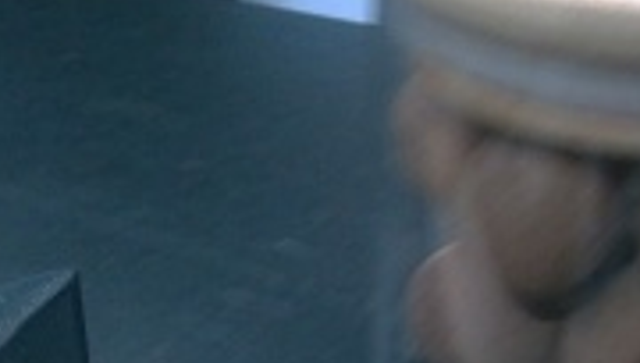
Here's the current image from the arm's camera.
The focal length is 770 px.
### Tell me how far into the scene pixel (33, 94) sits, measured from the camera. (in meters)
Roughly 0.267 m.

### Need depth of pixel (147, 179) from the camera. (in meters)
Roughly 0.225 m.

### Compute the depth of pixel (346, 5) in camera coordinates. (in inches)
Roughly 70.9 in.

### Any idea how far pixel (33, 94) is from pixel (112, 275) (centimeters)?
Roughly 10.4 cm.

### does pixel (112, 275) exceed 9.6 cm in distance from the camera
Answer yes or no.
Yes.

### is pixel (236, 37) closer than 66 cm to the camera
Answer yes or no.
Yes.

